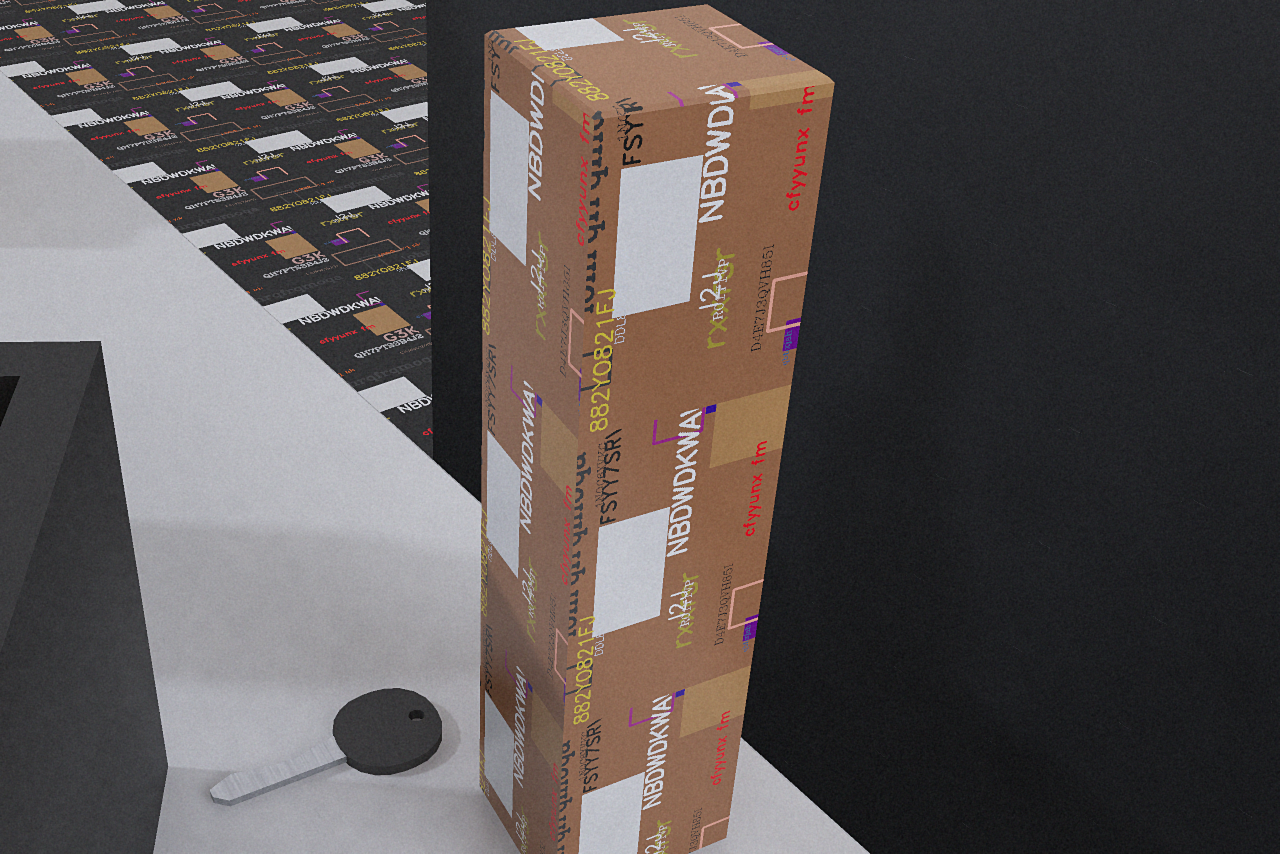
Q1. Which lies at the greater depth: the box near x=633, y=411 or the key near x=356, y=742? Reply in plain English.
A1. The key, I'd say.

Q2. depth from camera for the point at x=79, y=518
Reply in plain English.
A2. 27.5 cm, roughly.

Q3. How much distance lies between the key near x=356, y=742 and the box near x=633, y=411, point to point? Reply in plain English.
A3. Best guess: 14.7 cm.

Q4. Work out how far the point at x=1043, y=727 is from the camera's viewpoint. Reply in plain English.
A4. Looks like 74.0 cm.

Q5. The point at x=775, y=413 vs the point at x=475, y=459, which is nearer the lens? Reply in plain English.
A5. Closer: the point at x=775, y=413

